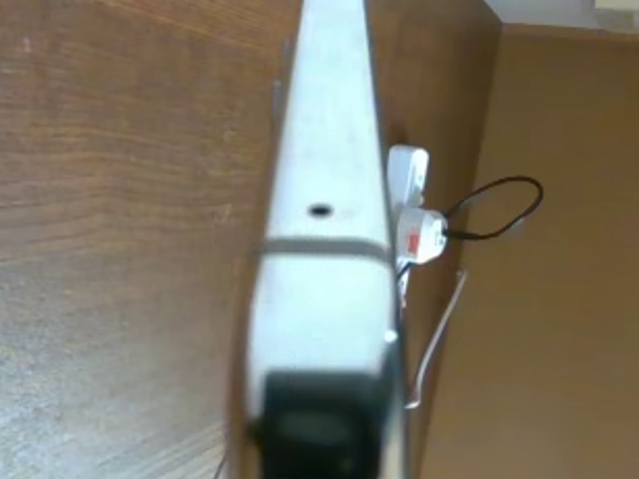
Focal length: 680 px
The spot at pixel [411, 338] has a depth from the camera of 86.5 cm.
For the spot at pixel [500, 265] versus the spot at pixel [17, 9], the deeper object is the spot at pixel [500, 265].
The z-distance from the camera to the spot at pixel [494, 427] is 102.5 cm.
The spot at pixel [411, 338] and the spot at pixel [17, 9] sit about 68.4 cm from each other.
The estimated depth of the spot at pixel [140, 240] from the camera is 34.4 cm.
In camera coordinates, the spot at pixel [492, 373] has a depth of 102.4 cm.
